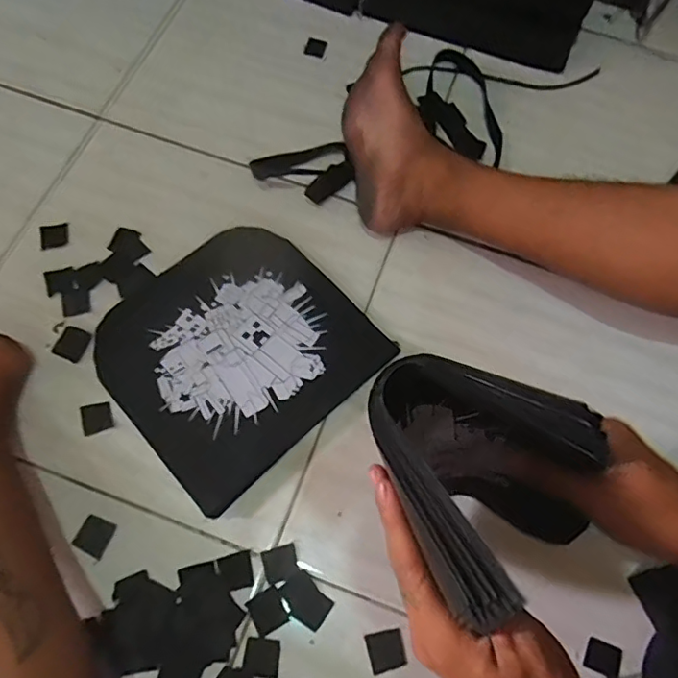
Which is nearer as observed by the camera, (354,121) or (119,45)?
(354,121)

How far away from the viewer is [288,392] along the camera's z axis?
0.550m

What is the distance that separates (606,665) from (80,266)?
65.8 cm

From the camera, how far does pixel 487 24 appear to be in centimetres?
73.6

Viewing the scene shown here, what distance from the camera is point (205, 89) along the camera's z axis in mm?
706

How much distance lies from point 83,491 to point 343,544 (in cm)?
25.6

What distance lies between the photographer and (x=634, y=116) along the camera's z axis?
28.54 inches

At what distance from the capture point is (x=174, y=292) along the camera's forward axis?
0.591 m

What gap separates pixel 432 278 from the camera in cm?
61.6

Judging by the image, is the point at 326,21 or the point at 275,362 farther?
the point at 326,21

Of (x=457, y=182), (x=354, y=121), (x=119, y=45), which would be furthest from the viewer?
(x=119, y=45)

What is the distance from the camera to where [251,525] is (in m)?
0.513

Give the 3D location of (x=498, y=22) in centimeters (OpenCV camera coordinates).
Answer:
(21.7, -42.9, 72.9)

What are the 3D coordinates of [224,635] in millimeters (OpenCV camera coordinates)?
(-102, 263, 477)

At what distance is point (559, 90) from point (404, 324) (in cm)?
40.3

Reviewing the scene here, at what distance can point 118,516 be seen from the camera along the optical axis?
513 millimetres

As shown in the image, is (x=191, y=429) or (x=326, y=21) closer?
(x=191, y=429)

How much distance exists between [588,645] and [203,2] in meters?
0.900

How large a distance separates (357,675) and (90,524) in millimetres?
280

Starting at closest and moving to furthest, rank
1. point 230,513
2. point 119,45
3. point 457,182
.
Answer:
1. point 230,513
2. point 457,182
3. point 119,45

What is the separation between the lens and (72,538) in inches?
19.69

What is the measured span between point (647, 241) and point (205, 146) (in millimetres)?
506

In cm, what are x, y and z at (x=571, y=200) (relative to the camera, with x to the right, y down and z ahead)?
(22.7, -13.5, 52.3)
